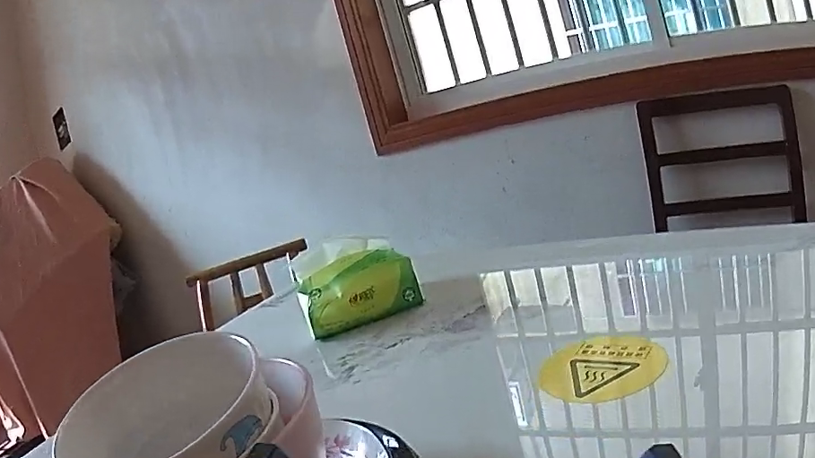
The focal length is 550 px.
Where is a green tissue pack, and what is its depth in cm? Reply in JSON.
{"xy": [348, 281], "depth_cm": 60.5}
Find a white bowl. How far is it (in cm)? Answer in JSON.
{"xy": [178, 410], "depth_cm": 25.7}
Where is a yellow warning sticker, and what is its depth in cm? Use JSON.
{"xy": [597, 370], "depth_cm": 39.4}
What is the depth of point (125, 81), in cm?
177.8
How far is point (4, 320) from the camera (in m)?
1.580
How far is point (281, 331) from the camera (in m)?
0.675
